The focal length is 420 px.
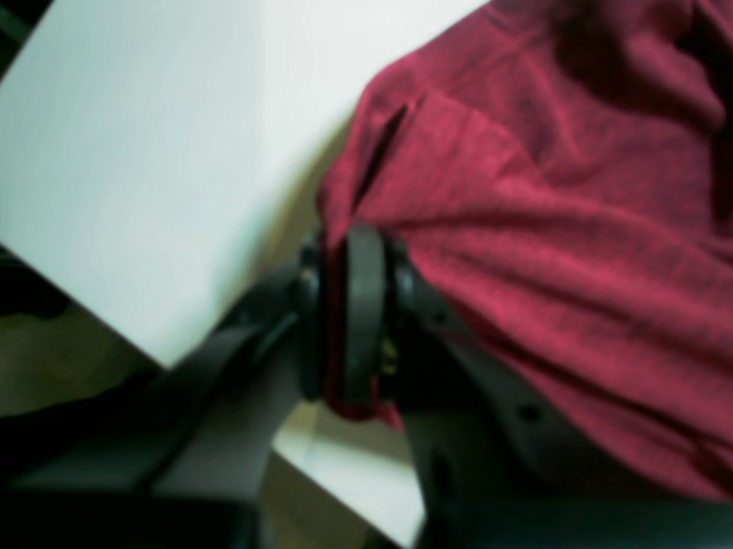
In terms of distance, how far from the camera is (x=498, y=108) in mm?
141

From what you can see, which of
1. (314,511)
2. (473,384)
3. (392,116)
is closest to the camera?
(473,384)

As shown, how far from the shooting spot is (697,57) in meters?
0.140

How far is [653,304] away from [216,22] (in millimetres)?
186

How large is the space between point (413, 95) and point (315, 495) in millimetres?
985

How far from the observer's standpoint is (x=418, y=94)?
135 mm

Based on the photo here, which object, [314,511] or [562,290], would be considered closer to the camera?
[562,290]

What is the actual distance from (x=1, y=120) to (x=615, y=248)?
0.238 m

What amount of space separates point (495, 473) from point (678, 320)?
107 millimetres

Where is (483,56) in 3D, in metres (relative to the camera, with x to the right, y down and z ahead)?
(0.039, -0.073, 0.141)

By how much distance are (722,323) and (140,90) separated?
221 millimetres

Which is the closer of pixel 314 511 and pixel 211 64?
pixel 211 64

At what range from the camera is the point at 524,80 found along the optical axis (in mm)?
141

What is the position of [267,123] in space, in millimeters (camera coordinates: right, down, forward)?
(-39, -59, 160)

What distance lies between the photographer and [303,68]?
0.523 feet

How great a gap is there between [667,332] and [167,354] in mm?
177

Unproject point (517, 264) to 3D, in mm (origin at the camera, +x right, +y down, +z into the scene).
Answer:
(47, -3, 134)

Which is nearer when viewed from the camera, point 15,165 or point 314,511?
point 15,165

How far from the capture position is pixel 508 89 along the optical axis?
14.1 centimetres

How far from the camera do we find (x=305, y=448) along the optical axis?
0.161 metres

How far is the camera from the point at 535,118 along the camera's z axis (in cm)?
14.0

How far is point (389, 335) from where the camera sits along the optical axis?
0.101m

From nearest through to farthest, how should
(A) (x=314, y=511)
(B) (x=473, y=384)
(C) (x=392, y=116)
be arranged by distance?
1. (B) (x=473, y=384)
2. (C) (x=392, y=116)
3. (A) (x=314, y=511)
